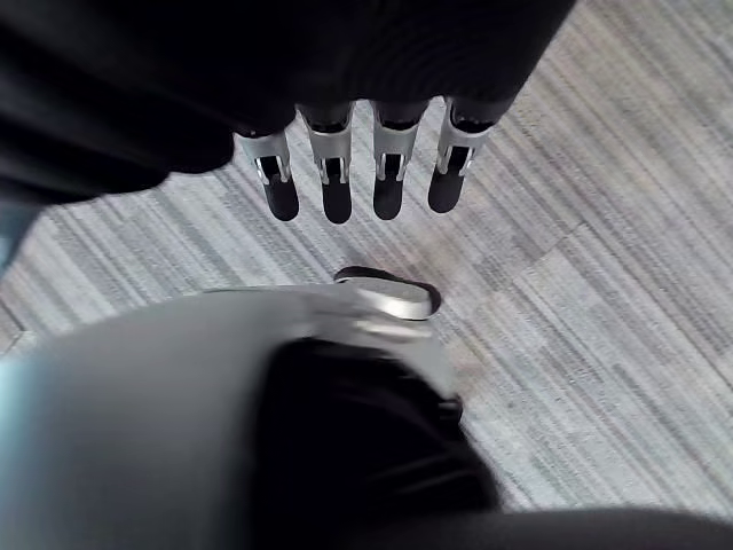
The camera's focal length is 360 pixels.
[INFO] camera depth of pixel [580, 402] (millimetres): 560
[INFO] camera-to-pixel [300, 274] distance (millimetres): 582
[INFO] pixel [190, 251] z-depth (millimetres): 609
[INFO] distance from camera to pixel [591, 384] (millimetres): 556
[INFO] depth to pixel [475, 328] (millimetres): 567
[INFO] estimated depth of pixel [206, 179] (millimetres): 591
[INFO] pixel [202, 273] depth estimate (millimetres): 611
